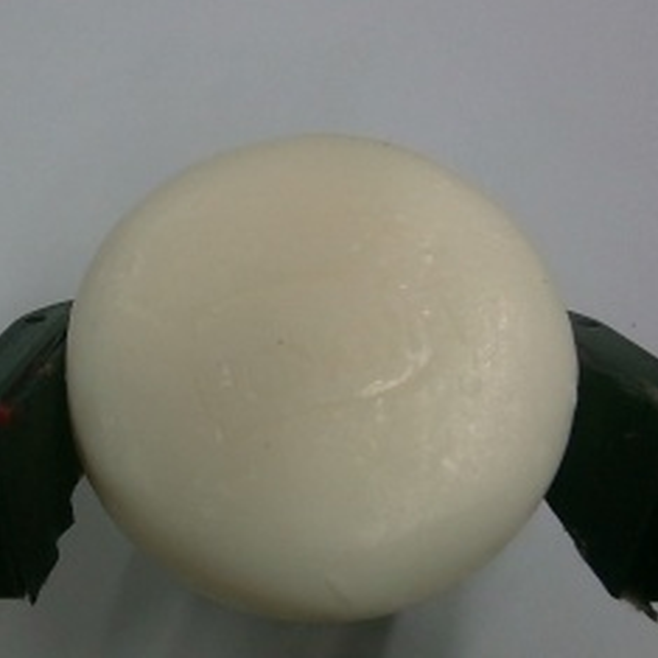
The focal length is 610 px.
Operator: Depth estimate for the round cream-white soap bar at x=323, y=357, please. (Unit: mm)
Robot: Depth: 68 millimeters.
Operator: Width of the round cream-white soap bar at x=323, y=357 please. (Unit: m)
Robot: Around 0.059 meters across.
